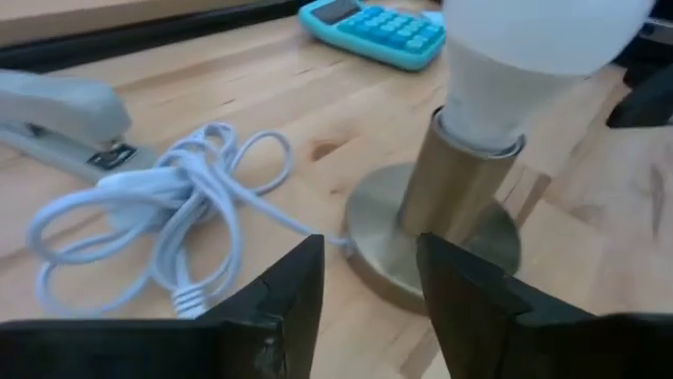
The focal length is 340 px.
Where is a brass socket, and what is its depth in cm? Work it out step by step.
Pixel: (459, 174)
Edges: (414, 166), (492, 194)
Apparent size = √((492 − 414)² + (194 − 166)²) = 83 px
True size ≈ 3.5 cm
Depth = focal length × true size / apparent size = 340 × 3.5 / 83 = 14.3 cm
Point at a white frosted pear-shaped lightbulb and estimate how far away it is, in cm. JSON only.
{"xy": [527, 45], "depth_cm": 9.1}
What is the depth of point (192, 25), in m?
0.36
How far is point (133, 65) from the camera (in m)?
0.30
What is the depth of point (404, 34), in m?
0.35
